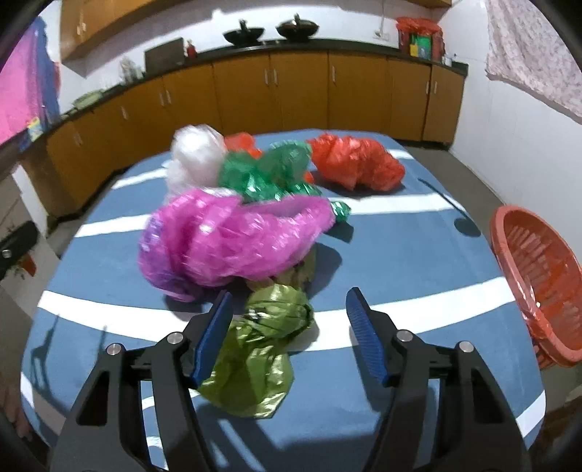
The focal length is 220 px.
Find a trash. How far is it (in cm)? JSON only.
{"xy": [203, 240], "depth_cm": 12.2}
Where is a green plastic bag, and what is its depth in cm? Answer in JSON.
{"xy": [249, 382], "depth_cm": 10.4}
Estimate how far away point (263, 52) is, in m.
1.051
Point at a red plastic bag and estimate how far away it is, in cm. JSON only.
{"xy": [348, 161], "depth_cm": 21.9}
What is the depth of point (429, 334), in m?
0.123
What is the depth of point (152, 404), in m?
0.095
